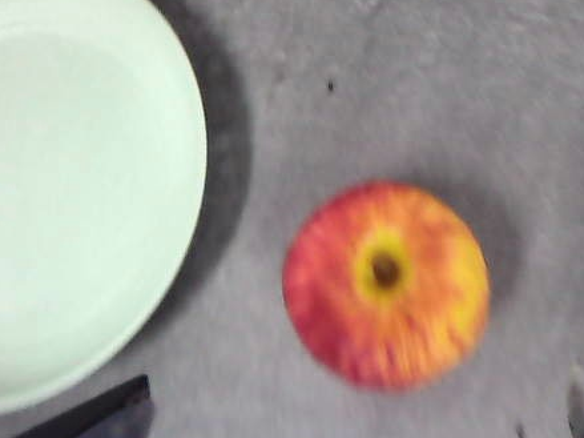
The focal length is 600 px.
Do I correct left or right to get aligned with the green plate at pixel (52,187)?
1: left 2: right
1: left
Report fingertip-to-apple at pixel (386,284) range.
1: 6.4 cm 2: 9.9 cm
1: 6.4 cm
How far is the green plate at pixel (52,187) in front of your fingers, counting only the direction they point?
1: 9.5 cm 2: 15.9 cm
2: 15.9 cm
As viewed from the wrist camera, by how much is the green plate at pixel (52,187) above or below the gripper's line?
1.1 cm up
